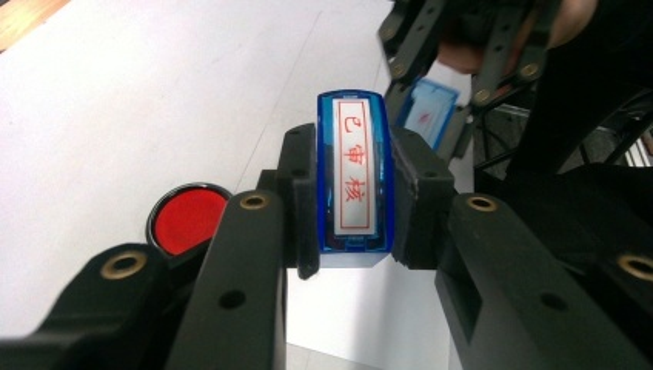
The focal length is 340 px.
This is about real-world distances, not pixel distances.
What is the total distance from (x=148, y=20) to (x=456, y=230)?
1.499 feet

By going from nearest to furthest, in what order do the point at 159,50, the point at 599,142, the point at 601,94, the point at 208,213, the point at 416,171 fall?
the point at 416,171 → the point at 208,213 → the point at 601,94 → the point at 159,50 → the point at 599,142

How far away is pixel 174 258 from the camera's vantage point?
7.6 centimetres

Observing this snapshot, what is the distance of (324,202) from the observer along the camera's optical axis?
9.9 centimetres

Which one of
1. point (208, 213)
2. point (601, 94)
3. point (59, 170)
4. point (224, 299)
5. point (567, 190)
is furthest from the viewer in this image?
point (601, 94)

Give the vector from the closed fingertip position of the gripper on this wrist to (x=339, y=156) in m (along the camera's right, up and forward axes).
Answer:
(-0.001, 0.004, -0.007)

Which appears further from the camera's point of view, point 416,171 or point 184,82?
point 184,82

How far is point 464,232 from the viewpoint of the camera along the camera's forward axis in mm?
72

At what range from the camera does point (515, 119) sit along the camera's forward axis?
118.9 cm

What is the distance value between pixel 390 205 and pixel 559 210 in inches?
10.56

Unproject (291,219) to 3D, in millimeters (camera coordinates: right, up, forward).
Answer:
(-9, -9, 89)

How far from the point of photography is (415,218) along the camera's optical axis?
0.289 feet

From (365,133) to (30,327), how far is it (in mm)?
254

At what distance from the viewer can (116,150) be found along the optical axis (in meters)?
0.29

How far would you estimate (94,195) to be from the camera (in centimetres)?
26.8

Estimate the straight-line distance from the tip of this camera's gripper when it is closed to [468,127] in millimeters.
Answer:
87

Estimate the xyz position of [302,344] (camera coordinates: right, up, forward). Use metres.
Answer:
(-0.016, -0.104, 0.218)

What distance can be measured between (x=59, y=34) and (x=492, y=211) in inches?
19.16

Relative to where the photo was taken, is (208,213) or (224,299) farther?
(208,213)

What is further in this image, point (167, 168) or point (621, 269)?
point (167, 168)

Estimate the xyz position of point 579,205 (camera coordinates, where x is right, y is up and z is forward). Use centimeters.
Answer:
(22.5, -1.8, 29.4)

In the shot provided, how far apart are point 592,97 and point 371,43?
0.24m

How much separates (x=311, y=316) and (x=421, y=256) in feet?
0.51

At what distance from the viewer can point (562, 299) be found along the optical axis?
0.05m

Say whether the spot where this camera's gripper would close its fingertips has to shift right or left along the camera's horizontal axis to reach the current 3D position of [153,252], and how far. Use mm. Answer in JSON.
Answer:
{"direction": "left", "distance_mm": 38}

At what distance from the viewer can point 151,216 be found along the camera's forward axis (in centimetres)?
24.6

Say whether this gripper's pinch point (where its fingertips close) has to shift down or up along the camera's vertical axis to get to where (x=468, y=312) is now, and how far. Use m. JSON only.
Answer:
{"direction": "down", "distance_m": 0.033}
